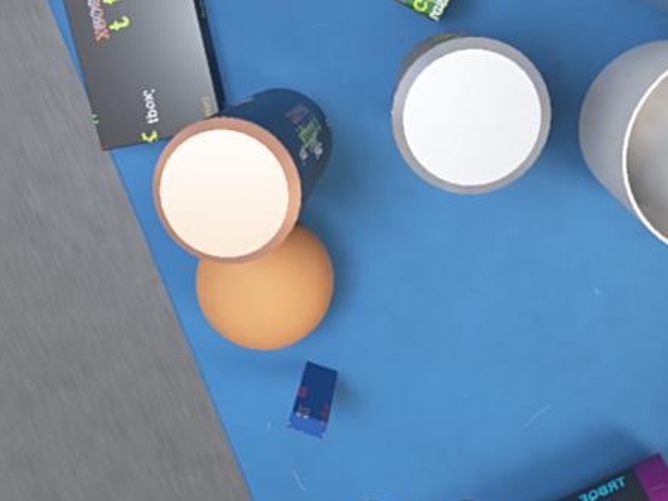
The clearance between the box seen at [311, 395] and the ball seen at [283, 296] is 1 in.
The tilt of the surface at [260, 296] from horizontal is 9°.
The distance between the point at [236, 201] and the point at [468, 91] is 3 in.
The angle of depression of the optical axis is 73°.
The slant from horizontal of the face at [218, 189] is 0°.
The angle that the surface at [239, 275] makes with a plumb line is 66°.
